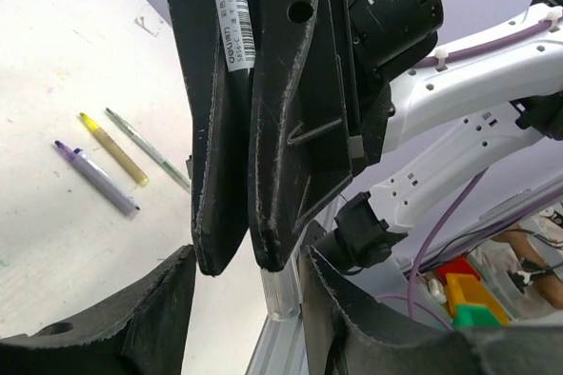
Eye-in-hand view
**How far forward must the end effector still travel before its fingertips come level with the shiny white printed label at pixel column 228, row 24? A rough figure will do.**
Something like 3 cm.

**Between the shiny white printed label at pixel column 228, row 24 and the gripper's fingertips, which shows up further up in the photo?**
In the photo, the shiny white printed label at pixel column 228, row 24 appears further up.

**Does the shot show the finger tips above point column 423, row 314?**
Yes.

